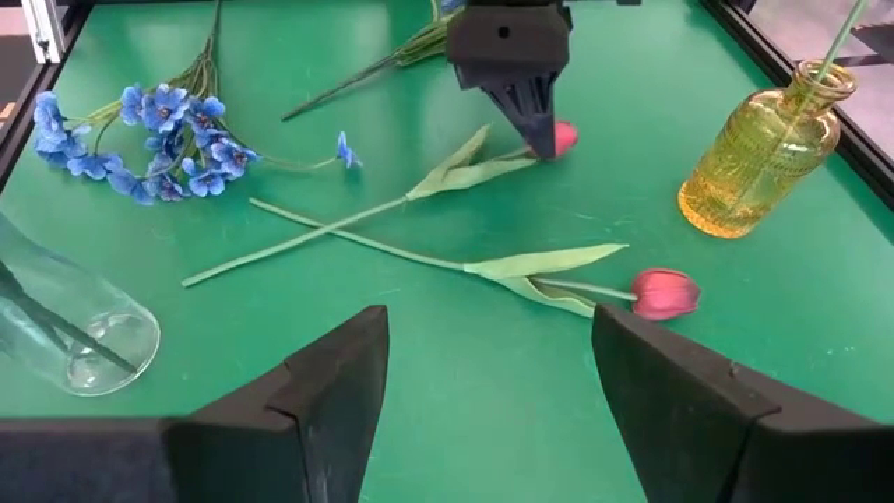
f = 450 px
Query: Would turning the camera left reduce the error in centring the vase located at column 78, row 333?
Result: Yes.
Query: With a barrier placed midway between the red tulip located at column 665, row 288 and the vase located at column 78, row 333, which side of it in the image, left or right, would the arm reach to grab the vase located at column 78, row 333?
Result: Left.
